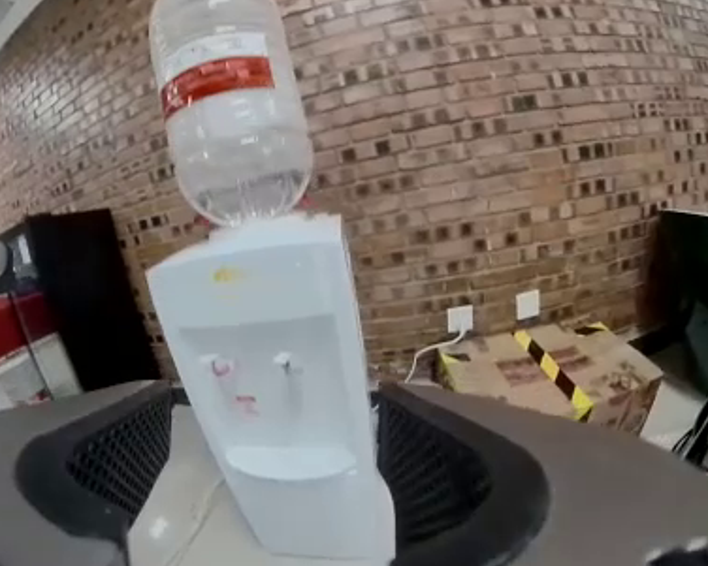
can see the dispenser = Yes.
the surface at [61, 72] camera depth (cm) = 65.3
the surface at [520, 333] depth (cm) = 103.8
